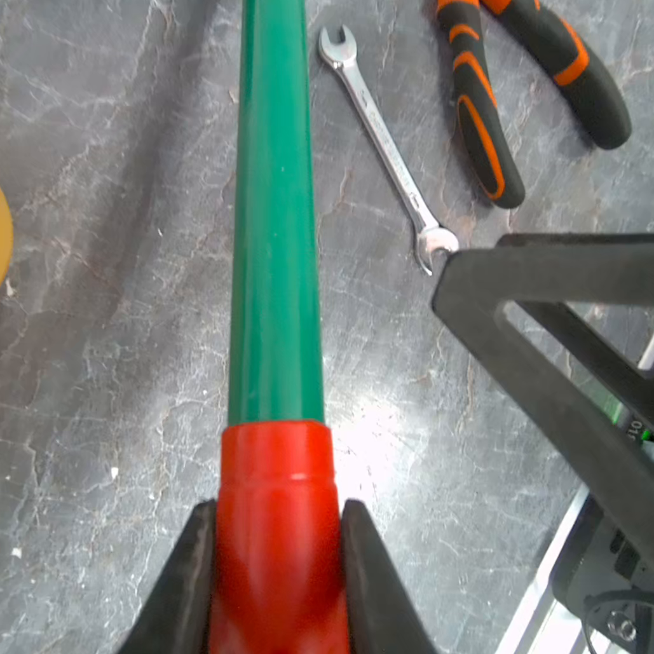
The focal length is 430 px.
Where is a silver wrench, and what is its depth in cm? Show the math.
Position in the image: (384, 140)
Endpoints: (333, 30), (437, 250)
Size in pixels = √((437 − 333)² + (250 − 30)²) = 243 px
Actual size ≈ 12.5 cm
Depth = focal length × actual size ÷ size in pixels = 430 × 12.5 ÷ 243 = 22.1 cm
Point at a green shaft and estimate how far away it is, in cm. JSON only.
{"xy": [276, 186], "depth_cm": 10.8}
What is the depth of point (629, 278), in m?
0.08
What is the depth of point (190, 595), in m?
0.06
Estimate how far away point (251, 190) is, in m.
0.11
